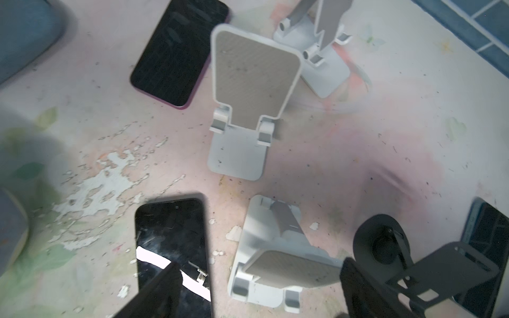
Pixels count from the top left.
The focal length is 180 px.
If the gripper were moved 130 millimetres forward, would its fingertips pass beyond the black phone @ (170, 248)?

Yes.

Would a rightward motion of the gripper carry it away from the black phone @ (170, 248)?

Yes.

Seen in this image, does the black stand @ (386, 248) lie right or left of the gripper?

right

